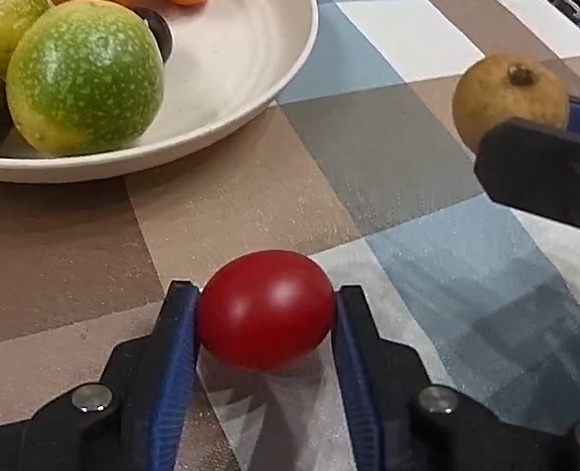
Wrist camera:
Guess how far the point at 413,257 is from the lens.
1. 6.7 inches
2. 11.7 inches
1
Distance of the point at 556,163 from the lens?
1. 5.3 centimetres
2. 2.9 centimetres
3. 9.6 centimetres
3
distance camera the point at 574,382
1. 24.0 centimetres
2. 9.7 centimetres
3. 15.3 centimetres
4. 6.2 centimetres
3
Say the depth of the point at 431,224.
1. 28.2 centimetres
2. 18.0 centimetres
2
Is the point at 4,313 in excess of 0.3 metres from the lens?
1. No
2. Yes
1
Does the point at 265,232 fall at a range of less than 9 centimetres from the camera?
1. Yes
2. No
2
